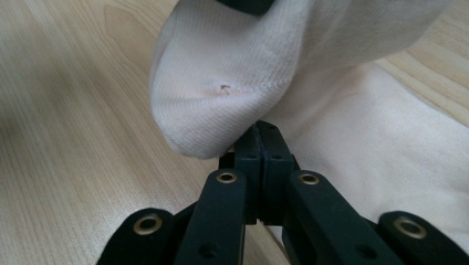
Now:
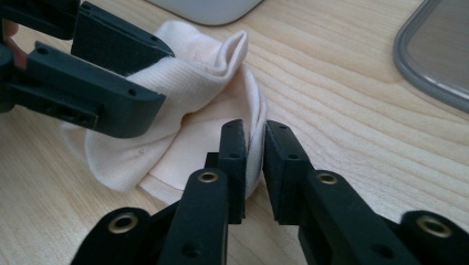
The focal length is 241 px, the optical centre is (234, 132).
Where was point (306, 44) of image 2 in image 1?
out of view
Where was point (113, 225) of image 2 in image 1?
on the gripper
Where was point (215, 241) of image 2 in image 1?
on the gripper
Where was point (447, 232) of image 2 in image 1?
on the gripper
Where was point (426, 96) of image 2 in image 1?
out of view
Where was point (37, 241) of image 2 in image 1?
out of view
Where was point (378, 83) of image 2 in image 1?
out of view
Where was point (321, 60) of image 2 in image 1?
out of view
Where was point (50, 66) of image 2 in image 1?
moved
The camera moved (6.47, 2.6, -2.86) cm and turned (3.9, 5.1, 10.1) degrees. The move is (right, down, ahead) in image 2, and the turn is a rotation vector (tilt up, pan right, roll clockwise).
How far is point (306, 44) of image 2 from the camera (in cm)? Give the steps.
Match in image 1: out of view, so can't triangulate
Estimated depth ~ 16.2 cm
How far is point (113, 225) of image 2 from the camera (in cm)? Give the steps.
Match in image 1: it moves with the camera, so can't triangulate
Estimated depth ~ 5.2 cm
